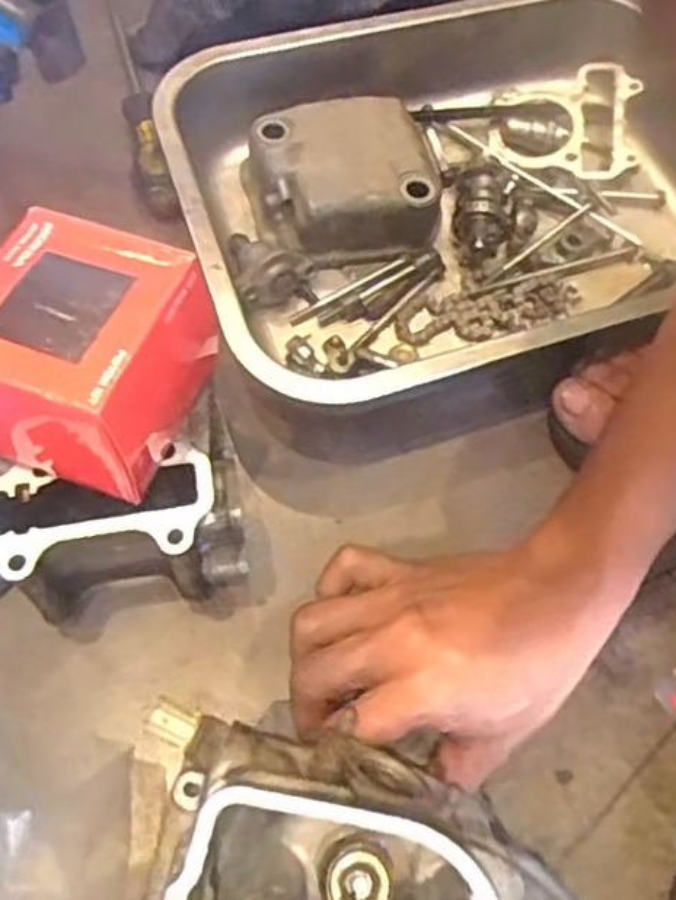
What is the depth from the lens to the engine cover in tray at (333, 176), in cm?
52.9
